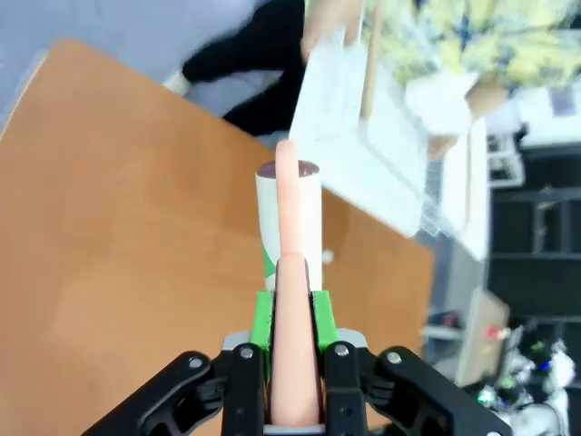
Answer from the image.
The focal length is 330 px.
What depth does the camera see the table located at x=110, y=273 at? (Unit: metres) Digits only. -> 0.401
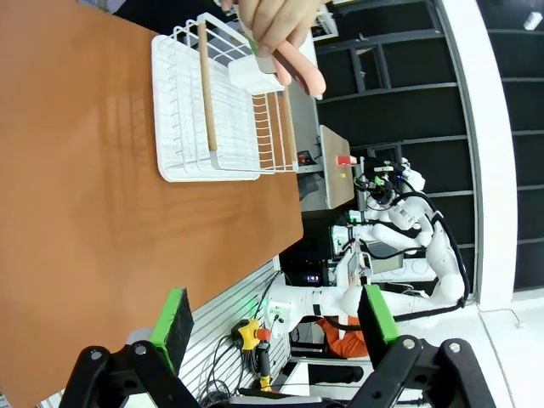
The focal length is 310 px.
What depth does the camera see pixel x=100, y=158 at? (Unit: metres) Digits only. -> 0.429
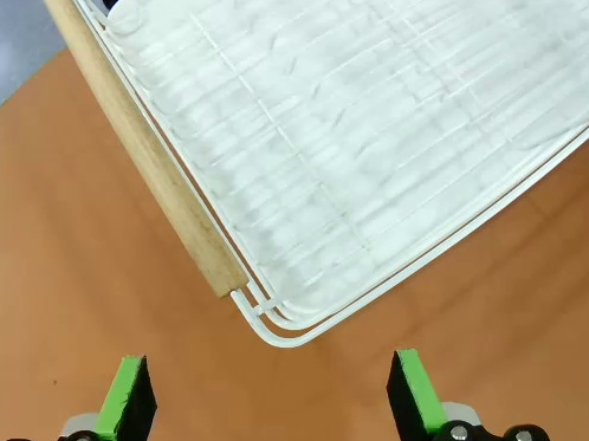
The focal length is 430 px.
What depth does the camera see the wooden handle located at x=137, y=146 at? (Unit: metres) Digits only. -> 0.173
